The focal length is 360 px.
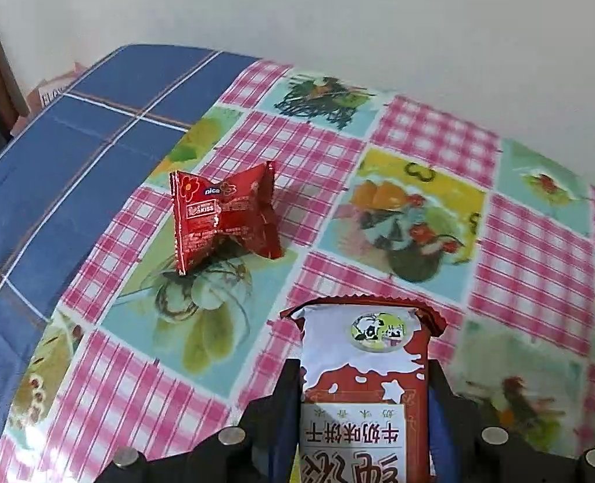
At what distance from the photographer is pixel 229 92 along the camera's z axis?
36.3cm

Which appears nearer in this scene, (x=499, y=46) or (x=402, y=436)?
(x=402, y=436)

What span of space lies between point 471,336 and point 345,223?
0.125 metres

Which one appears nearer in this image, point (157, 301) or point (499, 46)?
point (157, 301)

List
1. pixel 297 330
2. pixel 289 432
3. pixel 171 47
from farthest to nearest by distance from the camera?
pixel 171 47 → pixel 297 330 → pixel 289 432

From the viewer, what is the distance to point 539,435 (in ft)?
0.587

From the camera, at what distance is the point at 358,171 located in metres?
0.297

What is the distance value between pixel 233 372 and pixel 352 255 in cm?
11.6

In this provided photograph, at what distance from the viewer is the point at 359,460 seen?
0.278 ft

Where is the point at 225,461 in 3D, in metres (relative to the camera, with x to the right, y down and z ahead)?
(-0.018, 0.047, 0.066)

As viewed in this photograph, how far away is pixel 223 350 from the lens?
0.222 m

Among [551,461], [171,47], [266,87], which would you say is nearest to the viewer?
[551,461]

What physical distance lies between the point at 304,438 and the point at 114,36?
0.684m

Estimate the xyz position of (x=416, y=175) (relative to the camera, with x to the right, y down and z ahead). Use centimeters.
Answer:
(10.1, -5.9, 29.3)

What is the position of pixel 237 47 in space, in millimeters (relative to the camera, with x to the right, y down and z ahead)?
(-88, -255, 417)

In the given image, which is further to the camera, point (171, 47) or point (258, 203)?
point (171, 47)

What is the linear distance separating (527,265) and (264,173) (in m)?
0.219

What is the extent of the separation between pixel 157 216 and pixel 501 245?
0.283m

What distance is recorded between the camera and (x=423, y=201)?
279 millimetres

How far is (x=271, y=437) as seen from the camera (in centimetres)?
7.4

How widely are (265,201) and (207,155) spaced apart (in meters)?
0.102

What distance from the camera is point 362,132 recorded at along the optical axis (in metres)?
0.322

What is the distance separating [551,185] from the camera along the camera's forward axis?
0.959 ft
